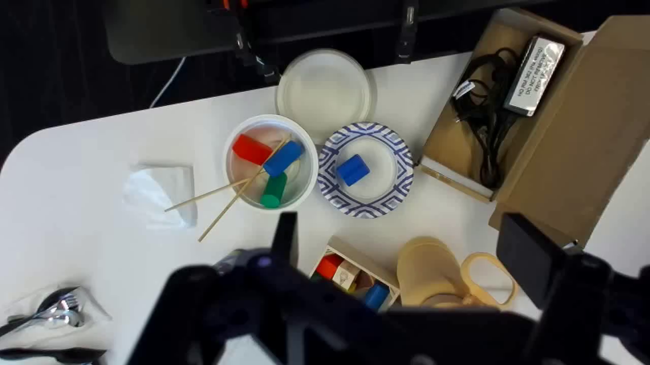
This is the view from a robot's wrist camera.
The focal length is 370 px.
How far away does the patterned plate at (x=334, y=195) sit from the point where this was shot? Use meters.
Around 0.611m.
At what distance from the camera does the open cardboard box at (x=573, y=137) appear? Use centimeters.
The depth is 49.2cm.
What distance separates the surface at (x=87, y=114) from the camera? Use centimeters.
148.4cm or so.
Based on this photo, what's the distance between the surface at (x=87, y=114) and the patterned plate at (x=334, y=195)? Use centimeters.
Just about 133.6cm.
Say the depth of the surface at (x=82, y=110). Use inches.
It's roughly 58.5in from the lens.
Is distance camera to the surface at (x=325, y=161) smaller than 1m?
yes
